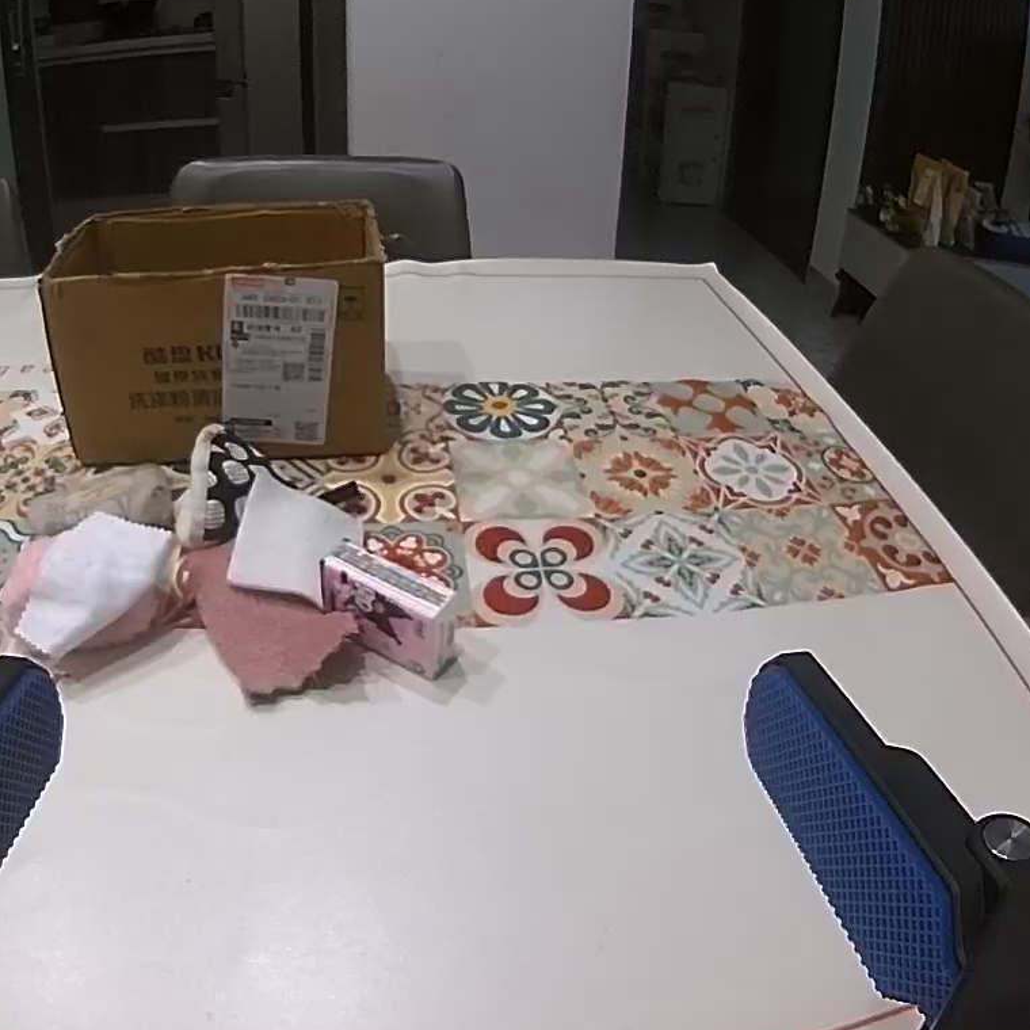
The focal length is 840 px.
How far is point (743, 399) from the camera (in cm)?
68.7
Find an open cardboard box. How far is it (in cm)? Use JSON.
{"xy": [214, 348], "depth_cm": 55.0}
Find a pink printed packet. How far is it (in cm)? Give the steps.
Location: (393, 602)
Endpoints: (321, 575), (454, 639)
Size in pixels = √((454 - 321)² + (639 - 575)²) = 148 px
Real size ≈ 7.6 cm
Distance from the camera = focal length × real size / size in pixels = 840 × 7.6 / 148 = 43.1 cm
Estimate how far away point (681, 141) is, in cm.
359.7
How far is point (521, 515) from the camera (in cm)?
54.8
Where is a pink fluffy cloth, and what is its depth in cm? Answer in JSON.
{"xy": [283, 644], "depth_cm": 42.5}
